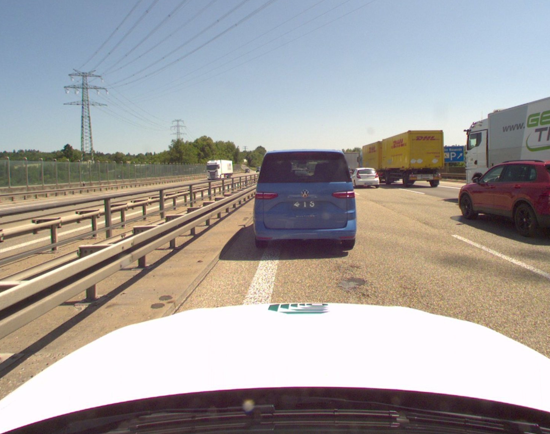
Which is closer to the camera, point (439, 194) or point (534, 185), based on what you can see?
point (534, 185)

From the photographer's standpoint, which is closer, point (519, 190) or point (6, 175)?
point (519, 190)

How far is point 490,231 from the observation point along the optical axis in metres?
8.29

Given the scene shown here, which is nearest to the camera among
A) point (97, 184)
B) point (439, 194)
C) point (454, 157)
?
point (439, 194)

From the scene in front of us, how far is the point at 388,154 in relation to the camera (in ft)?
100

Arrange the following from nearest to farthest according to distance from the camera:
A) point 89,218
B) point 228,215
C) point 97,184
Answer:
1. point 89,218
2. point 228,215
3. point 97,184

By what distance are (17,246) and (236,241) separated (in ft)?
16.4

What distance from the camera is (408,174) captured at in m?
25.8

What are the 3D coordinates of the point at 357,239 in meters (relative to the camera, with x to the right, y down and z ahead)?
(1.68, 0.44, 7.47)

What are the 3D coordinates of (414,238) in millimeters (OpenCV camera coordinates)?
(2950, 423, 7707)

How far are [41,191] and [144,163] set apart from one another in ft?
85.2

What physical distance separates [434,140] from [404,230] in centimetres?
1911

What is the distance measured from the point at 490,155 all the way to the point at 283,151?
38.8 feet

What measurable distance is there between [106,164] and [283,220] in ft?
152

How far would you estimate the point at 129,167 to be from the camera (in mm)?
53013

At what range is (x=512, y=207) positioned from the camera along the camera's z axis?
807 centimetres

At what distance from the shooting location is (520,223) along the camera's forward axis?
25.7 ft

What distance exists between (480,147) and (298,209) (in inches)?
496

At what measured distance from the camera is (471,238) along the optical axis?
7537 millimetres

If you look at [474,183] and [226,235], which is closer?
[226,235]

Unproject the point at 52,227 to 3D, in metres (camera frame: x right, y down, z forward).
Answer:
(-4.05, 0.17, 7.03)

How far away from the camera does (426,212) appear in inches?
469

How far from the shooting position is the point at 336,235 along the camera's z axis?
6328 millimetres
